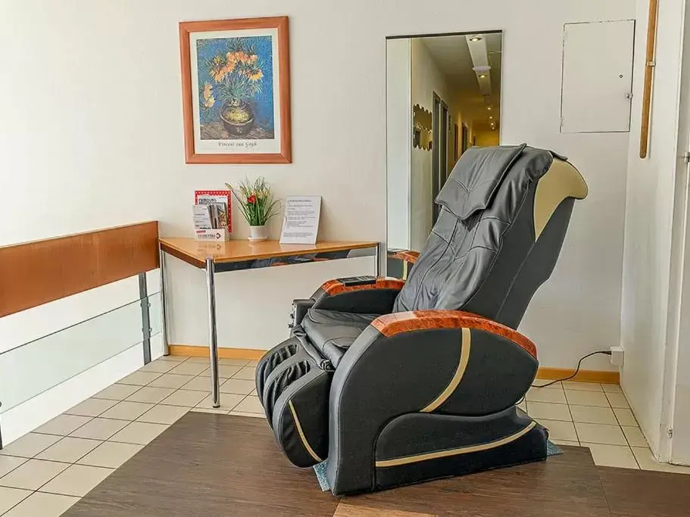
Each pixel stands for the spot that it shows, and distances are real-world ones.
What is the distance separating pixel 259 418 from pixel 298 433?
80 cm

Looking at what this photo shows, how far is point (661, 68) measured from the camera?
2507 millimetres

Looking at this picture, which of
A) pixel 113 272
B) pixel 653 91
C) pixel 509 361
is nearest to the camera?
pixel 509 361

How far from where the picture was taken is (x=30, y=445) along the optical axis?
262 cm

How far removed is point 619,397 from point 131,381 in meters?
2.47

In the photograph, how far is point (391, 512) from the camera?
1.70 m

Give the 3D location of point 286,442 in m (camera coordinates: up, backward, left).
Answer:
(-0.59, -2.00, 0.19)

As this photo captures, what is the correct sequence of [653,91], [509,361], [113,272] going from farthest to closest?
[113,272] > [653,91] > [509,361]

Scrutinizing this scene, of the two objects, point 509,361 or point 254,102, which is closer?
point 509,361

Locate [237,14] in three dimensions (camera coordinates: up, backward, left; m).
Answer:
(1.33, -3.42, 0.58)

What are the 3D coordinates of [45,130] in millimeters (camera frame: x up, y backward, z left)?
(758, -3743, 1777)

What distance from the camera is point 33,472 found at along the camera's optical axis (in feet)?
7.80

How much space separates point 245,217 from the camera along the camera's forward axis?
141 inches

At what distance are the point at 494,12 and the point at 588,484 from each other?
7.31 feet

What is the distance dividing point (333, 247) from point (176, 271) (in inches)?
43.4

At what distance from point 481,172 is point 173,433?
5.29 feet

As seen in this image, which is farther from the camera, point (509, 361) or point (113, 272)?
point (113, 272)

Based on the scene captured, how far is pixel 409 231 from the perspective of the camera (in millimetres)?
3372

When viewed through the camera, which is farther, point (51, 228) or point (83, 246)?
point (51, 228)

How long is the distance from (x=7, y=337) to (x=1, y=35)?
1822 millimetres

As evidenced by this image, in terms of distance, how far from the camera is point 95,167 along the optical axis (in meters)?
3.72

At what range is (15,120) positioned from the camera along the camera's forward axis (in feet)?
12.3

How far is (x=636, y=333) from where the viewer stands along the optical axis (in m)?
2.79
